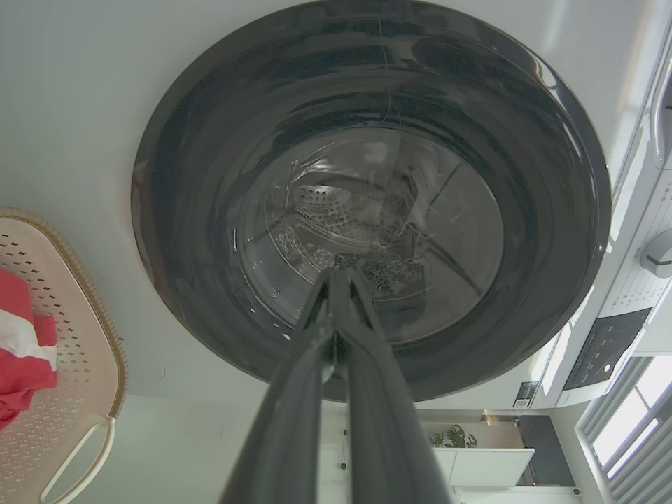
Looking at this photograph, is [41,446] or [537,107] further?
[41,446]

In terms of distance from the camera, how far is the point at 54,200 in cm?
37.5

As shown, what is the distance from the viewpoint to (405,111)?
0.301 meters

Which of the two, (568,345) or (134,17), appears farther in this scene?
(568,345)

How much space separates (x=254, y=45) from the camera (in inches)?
10.57

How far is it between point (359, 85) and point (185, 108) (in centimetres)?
14.8

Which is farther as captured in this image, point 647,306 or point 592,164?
point 647,306

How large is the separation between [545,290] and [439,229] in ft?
0.408

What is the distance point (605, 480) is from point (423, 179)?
10.139 ft

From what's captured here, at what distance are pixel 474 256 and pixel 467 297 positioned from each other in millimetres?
55

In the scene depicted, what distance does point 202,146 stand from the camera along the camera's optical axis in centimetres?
31.3

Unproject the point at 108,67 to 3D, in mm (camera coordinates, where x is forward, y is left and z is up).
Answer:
(298, 200, 163)

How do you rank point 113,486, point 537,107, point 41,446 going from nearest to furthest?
point 537,107, point 41,446, point 113,486

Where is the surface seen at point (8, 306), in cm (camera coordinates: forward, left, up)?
(35.3, 35.8, -5.9)

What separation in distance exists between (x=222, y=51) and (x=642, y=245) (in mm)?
460

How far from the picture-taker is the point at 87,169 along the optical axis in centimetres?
35.1

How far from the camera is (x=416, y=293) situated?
1.447 feet

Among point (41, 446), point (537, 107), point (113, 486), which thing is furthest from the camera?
point (113, 486)

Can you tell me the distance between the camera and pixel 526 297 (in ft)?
1.188

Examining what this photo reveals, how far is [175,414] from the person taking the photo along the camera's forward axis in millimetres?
839

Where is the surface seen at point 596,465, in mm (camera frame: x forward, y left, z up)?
(2305, -1871, -1526)

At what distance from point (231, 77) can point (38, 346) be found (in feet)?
1.247

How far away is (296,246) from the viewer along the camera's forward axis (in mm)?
421
